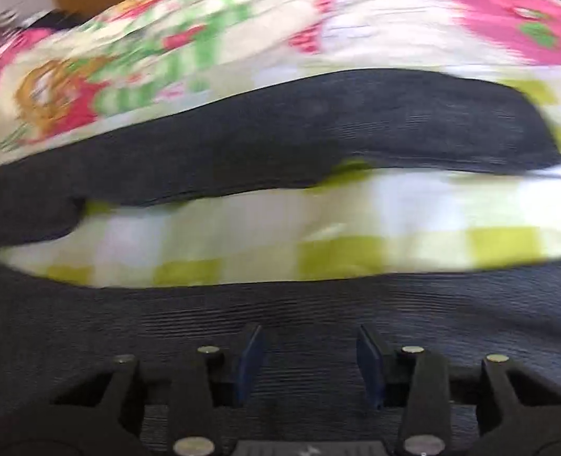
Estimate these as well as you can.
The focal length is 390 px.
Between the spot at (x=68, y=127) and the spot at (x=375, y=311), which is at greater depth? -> The spot at (x=68, y=127)
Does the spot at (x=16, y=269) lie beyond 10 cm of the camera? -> Yes
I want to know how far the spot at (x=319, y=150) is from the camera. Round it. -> About 31 cm
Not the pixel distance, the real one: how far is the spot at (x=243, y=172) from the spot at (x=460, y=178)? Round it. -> About 17 cm
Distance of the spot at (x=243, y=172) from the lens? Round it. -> About 31 cm
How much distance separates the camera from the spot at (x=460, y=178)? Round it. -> About 26 cm
